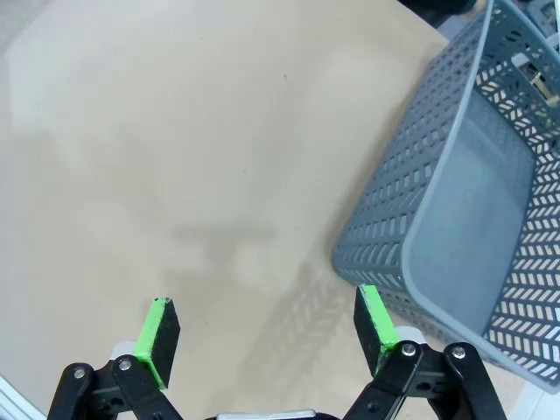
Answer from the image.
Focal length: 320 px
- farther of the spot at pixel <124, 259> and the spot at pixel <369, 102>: the spot at pixel <369, 102>
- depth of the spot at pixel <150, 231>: 23 cm
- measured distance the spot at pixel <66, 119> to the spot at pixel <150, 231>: 13 cm
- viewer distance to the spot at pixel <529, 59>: 23 cm
